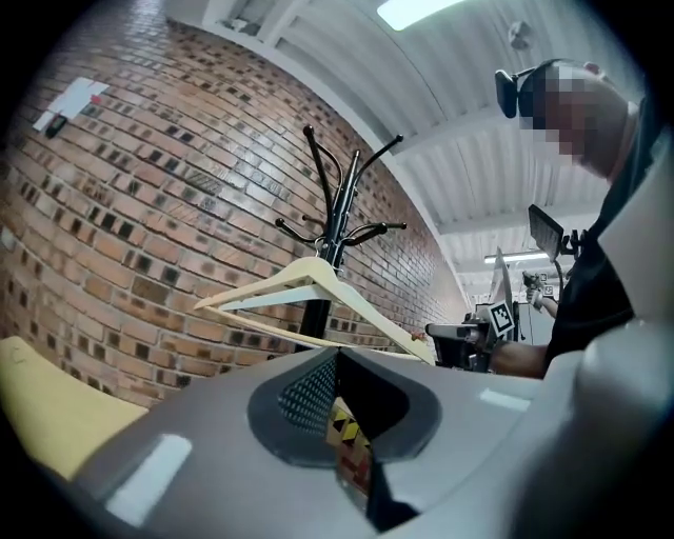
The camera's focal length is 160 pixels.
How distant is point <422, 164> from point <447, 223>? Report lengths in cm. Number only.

116.3

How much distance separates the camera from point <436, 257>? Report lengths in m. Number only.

1.925

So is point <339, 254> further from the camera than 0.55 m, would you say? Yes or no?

No.

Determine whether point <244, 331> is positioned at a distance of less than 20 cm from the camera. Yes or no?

No.

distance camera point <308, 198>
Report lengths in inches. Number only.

25.7

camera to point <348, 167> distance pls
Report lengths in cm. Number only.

84.8

